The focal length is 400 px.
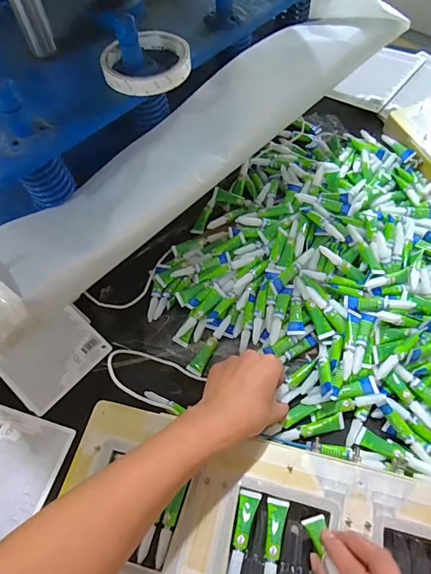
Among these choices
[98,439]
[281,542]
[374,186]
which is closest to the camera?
[281,542]

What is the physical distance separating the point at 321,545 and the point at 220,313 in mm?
263

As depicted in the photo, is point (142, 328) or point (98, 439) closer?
point (98, 439)

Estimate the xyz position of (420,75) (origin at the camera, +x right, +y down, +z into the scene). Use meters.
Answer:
(0.365, -0.378, 0.718)

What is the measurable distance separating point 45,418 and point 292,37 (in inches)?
21.53

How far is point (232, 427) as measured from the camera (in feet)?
1.137

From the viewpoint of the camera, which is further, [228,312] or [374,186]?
[374,186]

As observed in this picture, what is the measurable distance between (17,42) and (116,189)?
20.8 cm

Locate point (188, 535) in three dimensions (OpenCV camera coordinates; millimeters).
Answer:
(-25, 231, 375)

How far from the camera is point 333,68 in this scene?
528 mm

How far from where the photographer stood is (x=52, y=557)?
0.812 ft

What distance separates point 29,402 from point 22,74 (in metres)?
0.370

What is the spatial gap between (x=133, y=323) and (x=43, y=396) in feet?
0.451

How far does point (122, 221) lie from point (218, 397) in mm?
201

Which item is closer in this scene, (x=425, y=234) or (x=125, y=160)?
(x=125, y=160)

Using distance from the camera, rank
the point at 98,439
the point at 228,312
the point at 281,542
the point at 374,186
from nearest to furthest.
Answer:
the point at 281,542 → the point at 98,439 → the point at 228,312 → the point at 374,186

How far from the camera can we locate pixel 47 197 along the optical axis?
0.416 metres

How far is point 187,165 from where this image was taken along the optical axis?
441mm

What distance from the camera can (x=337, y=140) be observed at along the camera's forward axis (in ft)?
2.171

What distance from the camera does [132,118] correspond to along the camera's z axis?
0.474 metres

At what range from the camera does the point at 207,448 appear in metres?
0.329

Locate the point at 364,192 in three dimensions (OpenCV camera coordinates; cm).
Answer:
(21.6, -13.7, 58.1)

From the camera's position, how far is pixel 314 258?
1.697ft
